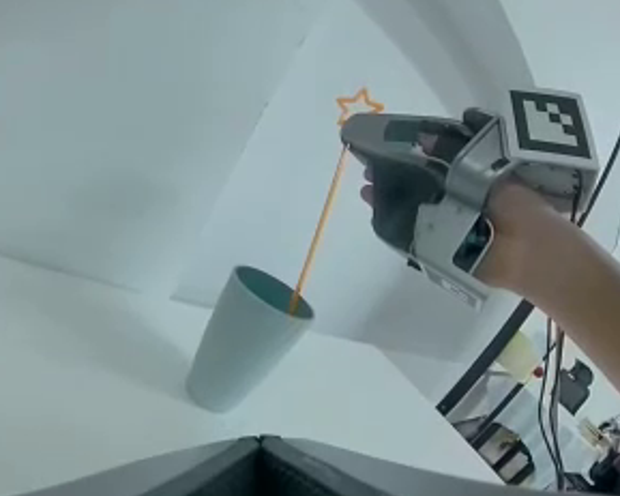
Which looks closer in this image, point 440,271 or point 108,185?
point 440,271

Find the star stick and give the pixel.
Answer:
(322, 220)

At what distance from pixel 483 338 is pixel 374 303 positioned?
103.3cm

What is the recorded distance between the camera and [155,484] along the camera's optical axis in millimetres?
60

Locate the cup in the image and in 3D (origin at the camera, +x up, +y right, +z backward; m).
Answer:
[243, 346], at (-0.075, -0.049, -0.233)

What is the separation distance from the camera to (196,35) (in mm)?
280

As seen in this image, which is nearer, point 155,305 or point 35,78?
point 35,78

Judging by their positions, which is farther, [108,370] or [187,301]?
[187,301]

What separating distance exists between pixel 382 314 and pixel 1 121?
981 millimetres

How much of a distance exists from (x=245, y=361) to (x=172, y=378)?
0.086 metres

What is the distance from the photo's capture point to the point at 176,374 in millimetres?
270

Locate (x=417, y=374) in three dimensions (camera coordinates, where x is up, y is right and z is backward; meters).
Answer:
(-0.548, 0.489, -1.369)

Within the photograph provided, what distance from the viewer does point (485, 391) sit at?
229.2 centimetres

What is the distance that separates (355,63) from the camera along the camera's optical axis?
0.580 m

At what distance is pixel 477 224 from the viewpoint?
213 mm

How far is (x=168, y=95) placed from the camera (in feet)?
0.953

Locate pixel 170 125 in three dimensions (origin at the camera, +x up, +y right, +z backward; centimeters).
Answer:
(12.9, -13.8, -30.4)

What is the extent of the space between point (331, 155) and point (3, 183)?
54.1cm

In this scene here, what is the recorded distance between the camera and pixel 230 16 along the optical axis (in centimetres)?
28.8
